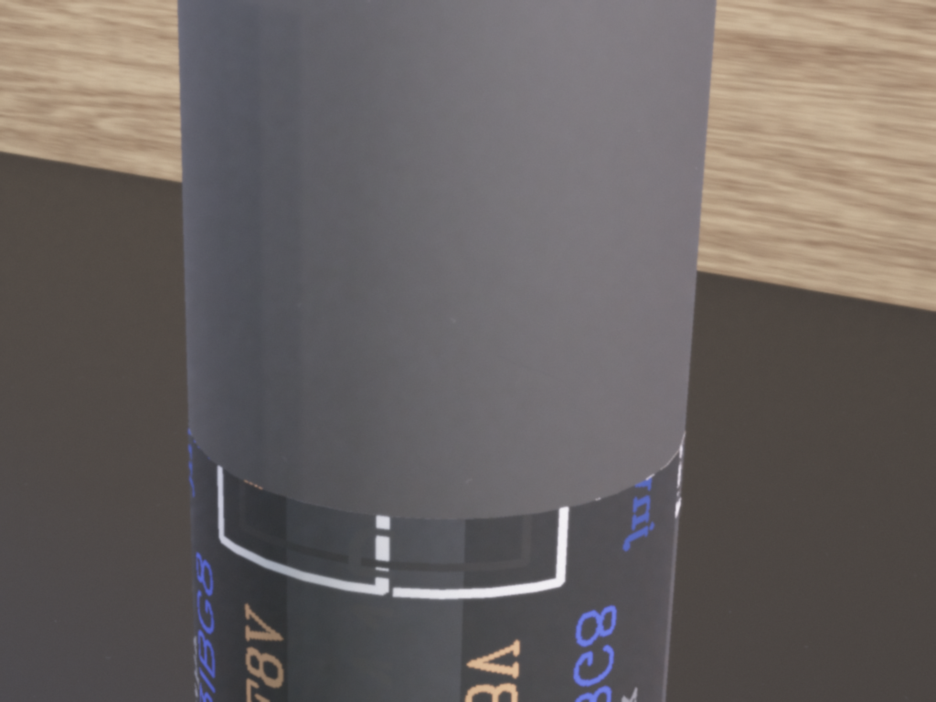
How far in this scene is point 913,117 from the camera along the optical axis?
2936 millimetres

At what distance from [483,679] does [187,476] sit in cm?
203.8

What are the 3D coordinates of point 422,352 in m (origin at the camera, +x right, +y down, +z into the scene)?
(-0.007, 0.000, 0.271)

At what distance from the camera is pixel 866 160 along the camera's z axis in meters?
2.994

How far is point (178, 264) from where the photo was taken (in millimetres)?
3141

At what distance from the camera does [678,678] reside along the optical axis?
185.2 centimetres

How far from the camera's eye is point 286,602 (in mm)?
293

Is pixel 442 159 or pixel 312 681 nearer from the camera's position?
pixel 442 159

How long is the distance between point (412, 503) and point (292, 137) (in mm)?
59

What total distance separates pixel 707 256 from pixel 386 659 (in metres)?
2.929

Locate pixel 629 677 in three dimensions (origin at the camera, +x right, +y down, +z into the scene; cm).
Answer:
(2.8, 5.6, 30.8)

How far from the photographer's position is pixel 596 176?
26.8 centimetres

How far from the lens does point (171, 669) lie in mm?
1841

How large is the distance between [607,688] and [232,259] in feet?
0.316

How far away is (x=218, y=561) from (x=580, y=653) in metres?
0.063

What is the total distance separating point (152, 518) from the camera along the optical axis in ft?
7.137

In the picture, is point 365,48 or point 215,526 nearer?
point 365,48

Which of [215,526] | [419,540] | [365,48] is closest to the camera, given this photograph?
[365,48]

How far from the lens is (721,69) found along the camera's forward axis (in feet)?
10.054

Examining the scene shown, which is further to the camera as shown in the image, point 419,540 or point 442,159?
point 419,540

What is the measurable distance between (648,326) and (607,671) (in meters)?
0.060

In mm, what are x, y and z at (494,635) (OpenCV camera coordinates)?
(4, 46, 289)

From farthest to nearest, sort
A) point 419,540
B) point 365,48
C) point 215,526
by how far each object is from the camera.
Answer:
1. point 215,526
2. point 419,540
3. point 365,48
